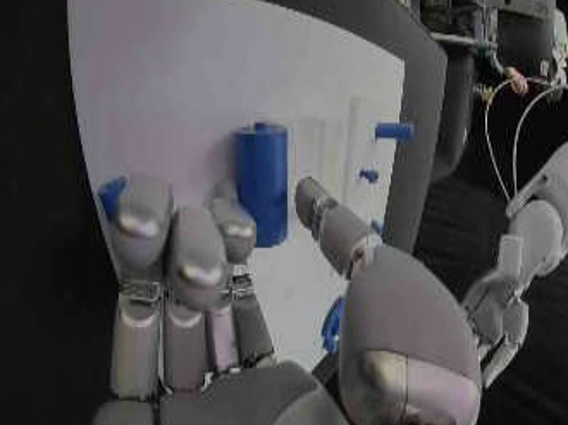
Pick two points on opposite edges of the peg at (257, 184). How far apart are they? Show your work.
Real size ≈ 3.3 cm
Edges: (234, 184), (288, 184)
Apparent size = 288 − 234 = 54 px
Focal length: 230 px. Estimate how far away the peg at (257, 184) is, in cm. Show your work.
Distance = focal length × real size / apparent size = 230 × 3.3 / 54 = 14.1 cm
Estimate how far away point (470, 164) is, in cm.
251.0
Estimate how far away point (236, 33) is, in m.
0.119
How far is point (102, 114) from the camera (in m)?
0.087
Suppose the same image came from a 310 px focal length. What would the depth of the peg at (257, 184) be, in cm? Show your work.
Distance = focal length × real size / apparent size = 310 × 3.3 / 54 = 18.9 cm
